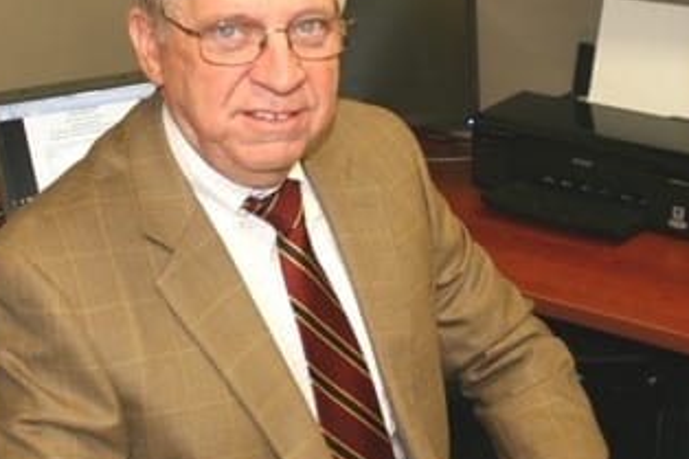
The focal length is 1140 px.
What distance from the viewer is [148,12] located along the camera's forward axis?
1.17 metres

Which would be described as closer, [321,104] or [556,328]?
[321,104]

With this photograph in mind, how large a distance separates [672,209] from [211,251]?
3.45 feet

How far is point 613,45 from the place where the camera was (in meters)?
2.09

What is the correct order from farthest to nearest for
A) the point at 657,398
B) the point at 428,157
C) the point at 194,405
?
1. the point at 428,157
2. the point at 657,398
3. the point at 194,405

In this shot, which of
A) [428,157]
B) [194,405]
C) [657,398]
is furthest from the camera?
[428,157]

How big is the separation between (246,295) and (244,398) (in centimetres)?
11

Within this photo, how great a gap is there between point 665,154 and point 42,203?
1.14 meters

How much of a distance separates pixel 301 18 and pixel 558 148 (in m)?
0.98

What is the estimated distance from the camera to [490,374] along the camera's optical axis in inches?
56.5

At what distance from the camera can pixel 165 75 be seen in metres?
1.18

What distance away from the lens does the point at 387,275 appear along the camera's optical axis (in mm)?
1306

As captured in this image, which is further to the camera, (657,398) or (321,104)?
(657,398)

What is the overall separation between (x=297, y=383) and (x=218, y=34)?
368mm

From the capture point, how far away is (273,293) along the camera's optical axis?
4.06 ft

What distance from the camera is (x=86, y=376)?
3.50 feet

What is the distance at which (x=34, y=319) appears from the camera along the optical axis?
1.07m

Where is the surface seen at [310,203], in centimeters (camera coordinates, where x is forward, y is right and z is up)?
(132, -4, 3)

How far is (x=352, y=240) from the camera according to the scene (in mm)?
1308

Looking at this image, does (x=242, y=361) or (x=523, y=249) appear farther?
(x=523, y=249)

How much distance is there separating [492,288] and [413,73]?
0.92 m

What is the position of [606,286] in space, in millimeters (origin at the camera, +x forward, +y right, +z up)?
(1792, 413, -90)

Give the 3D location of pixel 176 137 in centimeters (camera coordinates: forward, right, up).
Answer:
(122, -18, 10)
